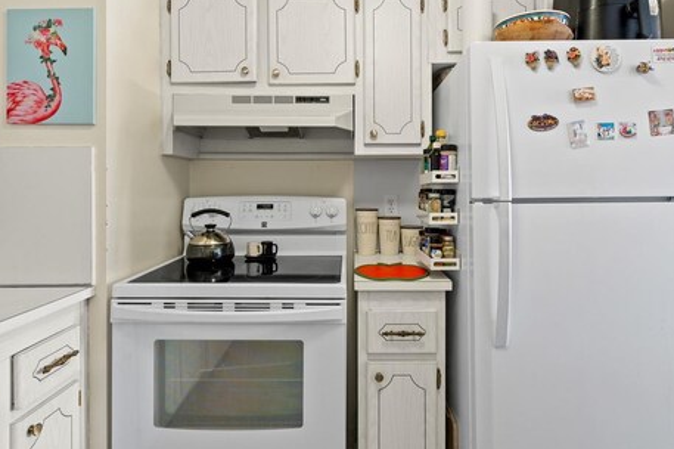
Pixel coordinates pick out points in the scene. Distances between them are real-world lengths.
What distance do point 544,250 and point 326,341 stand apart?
74 centimetres

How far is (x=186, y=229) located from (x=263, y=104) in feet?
2.34

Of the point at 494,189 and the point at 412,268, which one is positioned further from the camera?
the point at 412,268

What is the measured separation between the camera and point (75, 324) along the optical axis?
5.41 ft

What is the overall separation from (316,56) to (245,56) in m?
0.29

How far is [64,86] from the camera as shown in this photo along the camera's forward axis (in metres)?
1.71

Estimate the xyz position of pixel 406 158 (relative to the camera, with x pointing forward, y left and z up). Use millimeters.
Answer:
(2450, -332, 314)

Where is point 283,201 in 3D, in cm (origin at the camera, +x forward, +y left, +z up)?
(239, 24, 11)

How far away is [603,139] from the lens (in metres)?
1.52

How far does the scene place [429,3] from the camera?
2133 mm

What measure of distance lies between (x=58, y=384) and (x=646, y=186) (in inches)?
71.8

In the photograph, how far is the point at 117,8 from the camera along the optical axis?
1768 millimetres

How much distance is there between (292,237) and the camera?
2.41 m

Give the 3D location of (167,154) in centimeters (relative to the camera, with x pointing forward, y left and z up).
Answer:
(216, 70, 29)

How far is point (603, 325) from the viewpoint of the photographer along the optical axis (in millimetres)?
1550

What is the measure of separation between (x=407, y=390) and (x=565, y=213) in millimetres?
826

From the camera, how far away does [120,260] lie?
1829 millimetres

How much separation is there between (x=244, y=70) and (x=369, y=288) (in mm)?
1044

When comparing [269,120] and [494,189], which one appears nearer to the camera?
[494,189]

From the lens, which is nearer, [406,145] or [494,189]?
[494,189]

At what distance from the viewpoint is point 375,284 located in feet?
6.09
